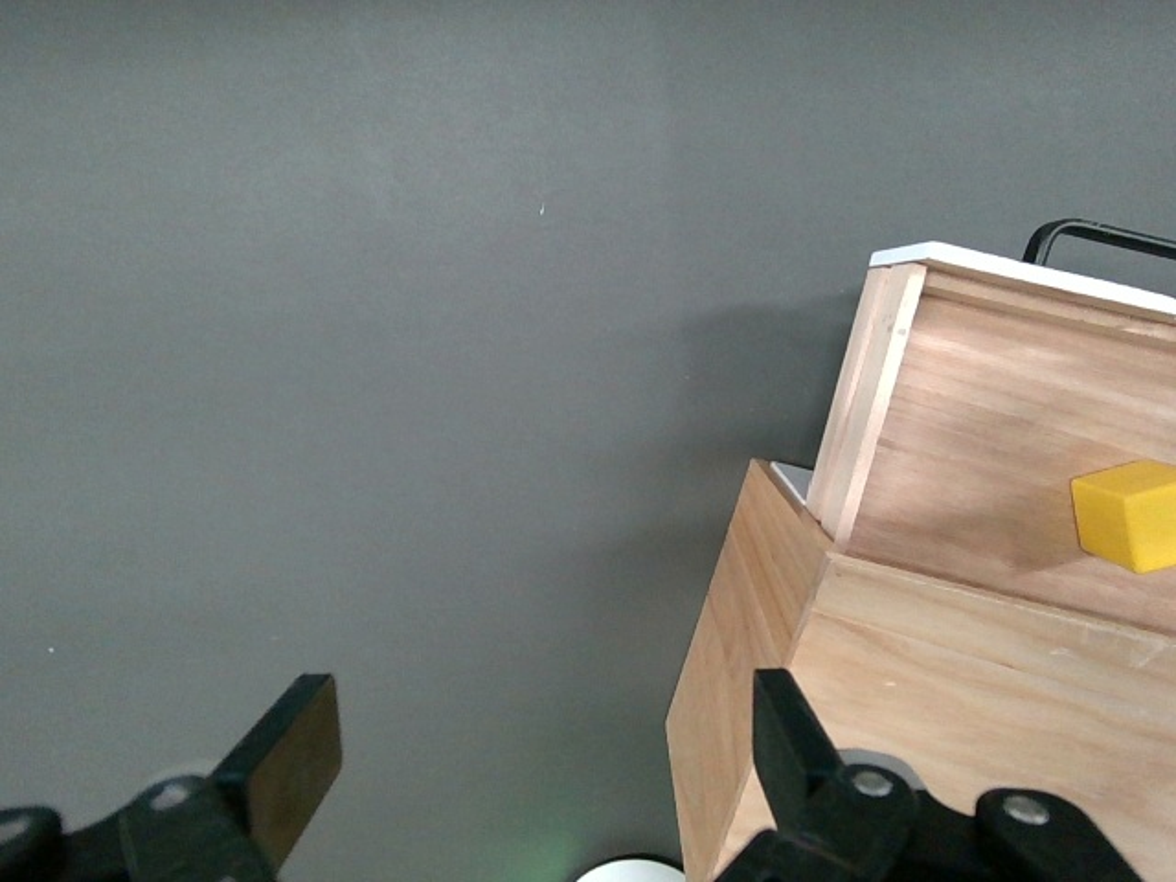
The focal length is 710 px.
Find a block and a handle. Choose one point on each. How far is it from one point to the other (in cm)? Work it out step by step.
Block: at (1125, 504), depth ≈ 40.4 cm
Handle: at (1116, 237), depth ≈ 38.8 cm
Offset across the image ≈ 14.9 cm
Depth offset = 40.4 - 38.8 = 1.6 cm
Total distance = √(offset across the image² + depth offset²) = √(14.9² + 1.6²) = 15.0 cm
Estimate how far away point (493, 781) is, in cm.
66.0
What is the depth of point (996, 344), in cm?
43.2
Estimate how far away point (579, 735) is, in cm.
64.5
